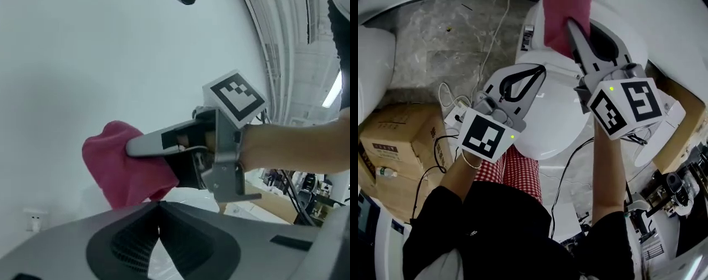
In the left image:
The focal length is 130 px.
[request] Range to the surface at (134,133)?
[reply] Roughly 7 inches
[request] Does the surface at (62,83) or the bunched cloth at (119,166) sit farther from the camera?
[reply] The surface at (62,83)
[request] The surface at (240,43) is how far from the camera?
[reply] Roughly 38 inches
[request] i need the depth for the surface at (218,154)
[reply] Roughly 5 inches
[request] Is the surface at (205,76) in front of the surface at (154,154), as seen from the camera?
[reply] No
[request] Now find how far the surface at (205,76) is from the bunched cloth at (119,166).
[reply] Roughly 27 inches
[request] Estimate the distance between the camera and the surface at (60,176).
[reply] Roughly 11 inches
